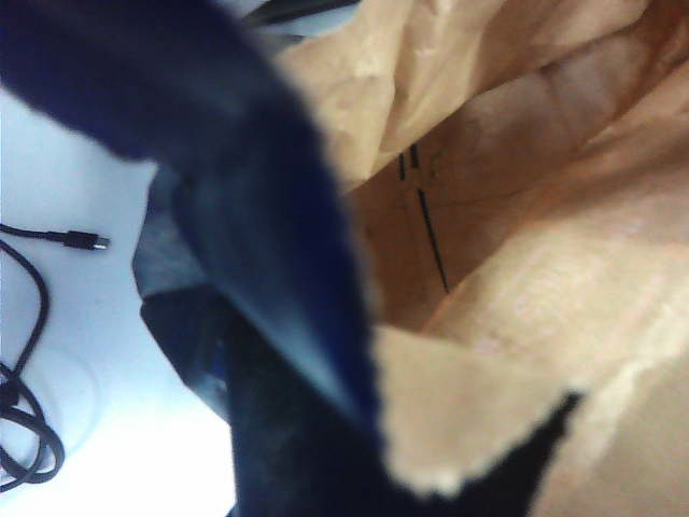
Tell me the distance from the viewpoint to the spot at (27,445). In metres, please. Approx. 0.28 m.
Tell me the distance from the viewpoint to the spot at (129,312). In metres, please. Approx. 0.31 m.
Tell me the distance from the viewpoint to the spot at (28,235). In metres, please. Approx. 0.30 m.
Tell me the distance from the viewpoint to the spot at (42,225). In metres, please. Approx. 0.30 m.
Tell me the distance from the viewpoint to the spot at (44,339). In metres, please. Approx. 0.29 m.
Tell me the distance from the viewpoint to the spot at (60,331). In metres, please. Approx. 0.30 m.
